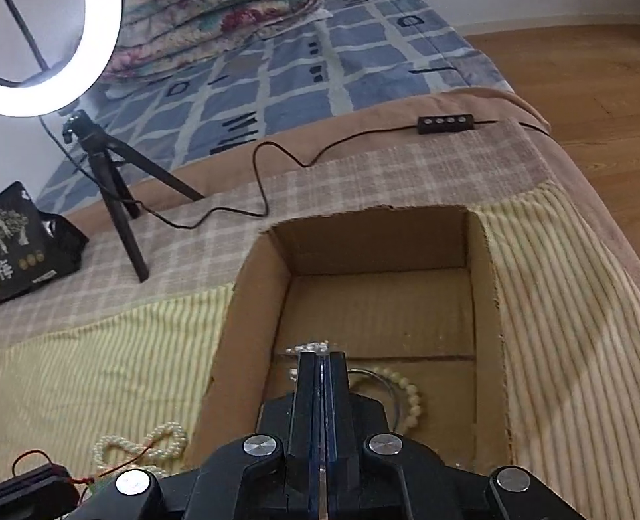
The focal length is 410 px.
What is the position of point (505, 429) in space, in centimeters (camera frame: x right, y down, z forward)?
(9.2, 8.4, 17.5)

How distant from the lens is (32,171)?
815 mm

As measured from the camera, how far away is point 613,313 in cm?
24.3

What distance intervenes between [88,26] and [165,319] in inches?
11.22

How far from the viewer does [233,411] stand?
0.26 metres

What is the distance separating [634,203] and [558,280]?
64.5 centimetres

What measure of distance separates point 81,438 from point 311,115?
52.9 centimetres

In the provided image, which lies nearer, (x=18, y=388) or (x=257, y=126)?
(x=18, y=388)

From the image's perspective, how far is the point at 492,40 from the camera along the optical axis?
4.333ft

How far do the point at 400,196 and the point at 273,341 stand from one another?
0.19 metres

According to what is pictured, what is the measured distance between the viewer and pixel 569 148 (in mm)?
837

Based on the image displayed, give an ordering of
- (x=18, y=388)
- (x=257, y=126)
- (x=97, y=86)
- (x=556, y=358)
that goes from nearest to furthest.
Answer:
(x=556, y=358), (x=18, y=388), (x=257, y=126), (x=97, y=86)

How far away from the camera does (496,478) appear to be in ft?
0.21

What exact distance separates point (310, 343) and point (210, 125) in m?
0.53

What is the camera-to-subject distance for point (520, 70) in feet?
3.69

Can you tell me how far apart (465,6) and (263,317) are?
1565 millimetres

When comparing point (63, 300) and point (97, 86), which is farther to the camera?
point (97, 86)

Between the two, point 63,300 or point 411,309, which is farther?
point 63,300

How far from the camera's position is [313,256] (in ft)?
1.11

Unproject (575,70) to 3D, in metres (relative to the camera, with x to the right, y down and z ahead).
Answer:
(0.845, -0.623, 1.050)

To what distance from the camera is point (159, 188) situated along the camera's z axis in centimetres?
56.2

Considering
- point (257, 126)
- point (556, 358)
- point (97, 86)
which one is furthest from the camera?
point (97, 86)

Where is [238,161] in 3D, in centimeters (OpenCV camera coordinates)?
(-11.1, -13.4, 53.8)
